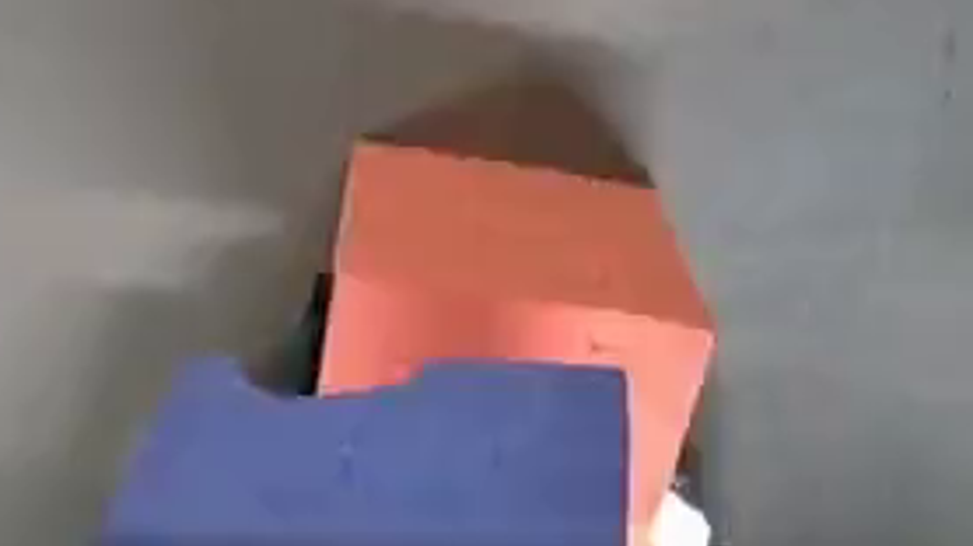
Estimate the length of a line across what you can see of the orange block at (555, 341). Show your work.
Physical span ~ 5.6 cm
Edges: (332, 267), (701, 390)
Apparent span = sqrt((701 - 332)**2 + (390 - 267)**2) = 389 px
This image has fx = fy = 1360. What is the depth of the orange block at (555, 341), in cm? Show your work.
Distance = focal length * physical span / apparent span = 1360 * 5.6 / 389 = 19.6 cm
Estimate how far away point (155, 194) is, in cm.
26.4
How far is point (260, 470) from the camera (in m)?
0.150
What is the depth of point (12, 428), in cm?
28.1
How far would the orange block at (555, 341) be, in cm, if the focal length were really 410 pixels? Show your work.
Distance = focal length * physical span / apparent span = 410 * 5.6 / 389 = 5.9 cm
